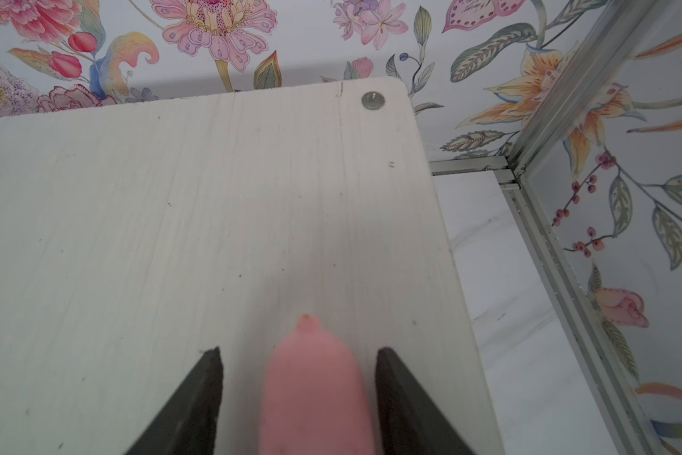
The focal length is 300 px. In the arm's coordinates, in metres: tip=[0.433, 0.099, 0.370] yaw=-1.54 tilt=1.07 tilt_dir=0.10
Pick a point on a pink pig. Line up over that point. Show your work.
Pink pig: at (314, 423)
Going straight down, the gripper lands at: (296, 368)
Gap right in the image ≈ 0.008 m
Gap up in the image ≈ -0.013 m
Image right, in the arm's axes = (cos(yaw), sin(yaw)) = (cos(-1.54), sin(-1.54)) = (0.031, -1.000)
Image up, in the arm's axes = (-sin(yaw), cos(yaw)) = (1.000, 0.031)
Move = gap right * image right + gap up * image up = 0.008 * (0.031, -1.000) + (-0.013) * (1.000, 0.031) = (-0.013, -0.008) m
Goal = tip + move = (0.433, 0.099) + (-0.013, -0.008) = (0.420, 0.091) m
Length of the move = sqrt((-0.013)^2 + (-0.008)^2) = 0.015 m
Lined up already (within 0.02 m)? 0.015 < 0.02, so yes
